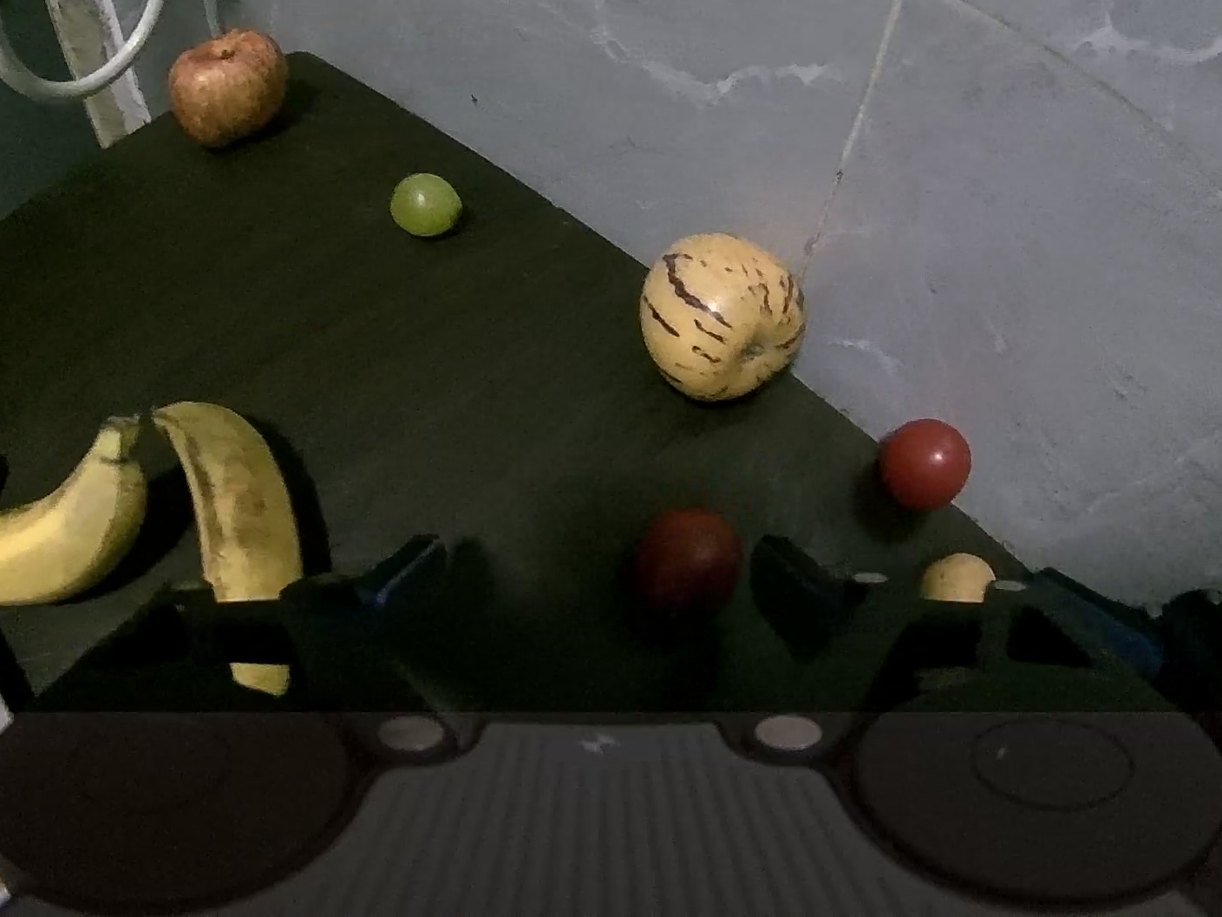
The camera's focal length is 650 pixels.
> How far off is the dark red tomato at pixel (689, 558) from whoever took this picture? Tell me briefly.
Around 16.0 cm.
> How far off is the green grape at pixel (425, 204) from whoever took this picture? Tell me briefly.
Around 24.2 cm.
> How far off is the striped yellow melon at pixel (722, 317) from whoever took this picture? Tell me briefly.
Around 18.2 cm.
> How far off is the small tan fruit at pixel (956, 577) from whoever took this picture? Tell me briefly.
Around 16.3 cm.
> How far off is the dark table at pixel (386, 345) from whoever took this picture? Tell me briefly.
Around 22.4 cm.
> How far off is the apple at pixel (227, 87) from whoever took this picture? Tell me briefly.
Around 25.7 cm.
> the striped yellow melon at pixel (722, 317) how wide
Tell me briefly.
Just about 5.0 cm.
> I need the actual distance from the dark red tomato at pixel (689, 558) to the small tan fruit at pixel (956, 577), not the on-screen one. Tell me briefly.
Just about 8.2 cm.
